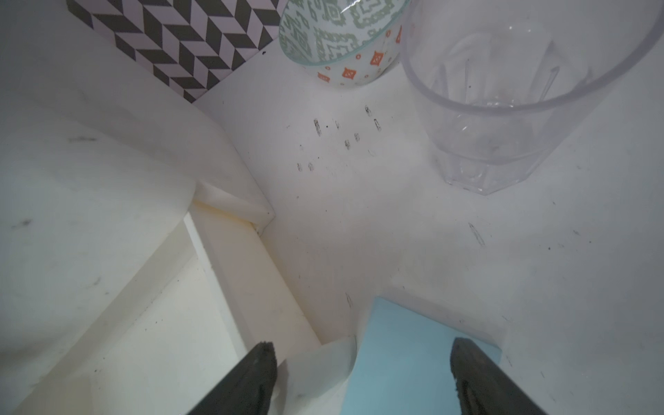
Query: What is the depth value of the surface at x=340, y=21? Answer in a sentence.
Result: The depth is 25.0 centimeters.
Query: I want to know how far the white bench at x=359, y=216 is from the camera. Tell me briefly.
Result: Close to 18.9 centimeters.
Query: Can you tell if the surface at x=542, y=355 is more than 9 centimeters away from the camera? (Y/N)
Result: Y
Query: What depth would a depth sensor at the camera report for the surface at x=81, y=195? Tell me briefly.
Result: Roughly 10.9 centimeters.
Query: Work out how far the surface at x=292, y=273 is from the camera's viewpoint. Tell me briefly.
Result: 19.5 centimeters from the camera.
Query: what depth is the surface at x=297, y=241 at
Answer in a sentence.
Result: It's roughly 20.3 centimeters from the lens.
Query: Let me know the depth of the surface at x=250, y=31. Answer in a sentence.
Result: The camera is 31.5 centimeters from the surface at x=250, y=31.
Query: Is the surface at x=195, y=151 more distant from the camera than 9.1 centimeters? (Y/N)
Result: Y
